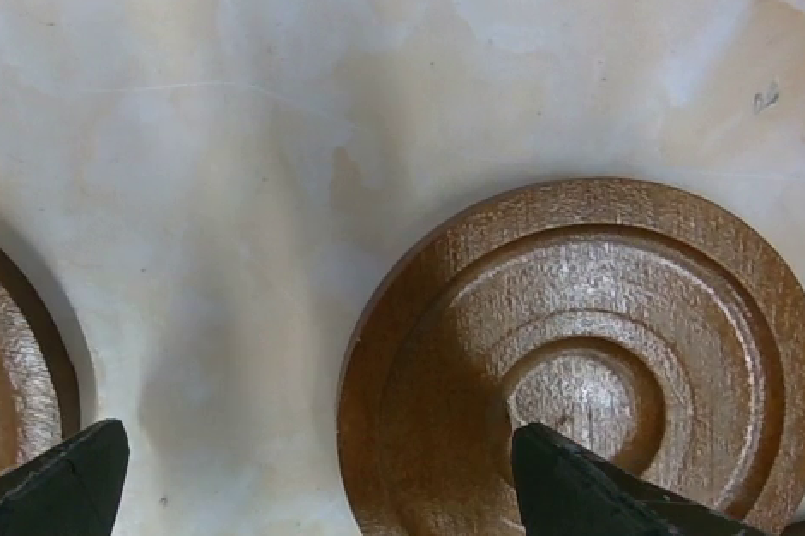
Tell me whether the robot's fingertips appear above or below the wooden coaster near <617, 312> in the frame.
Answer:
below
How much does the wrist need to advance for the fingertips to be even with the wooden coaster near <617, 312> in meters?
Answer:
0.019
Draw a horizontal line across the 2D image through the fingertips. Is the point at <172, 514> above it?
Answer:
no
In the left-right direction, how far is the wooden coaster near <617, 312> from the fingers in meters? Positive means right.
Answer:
+0.064
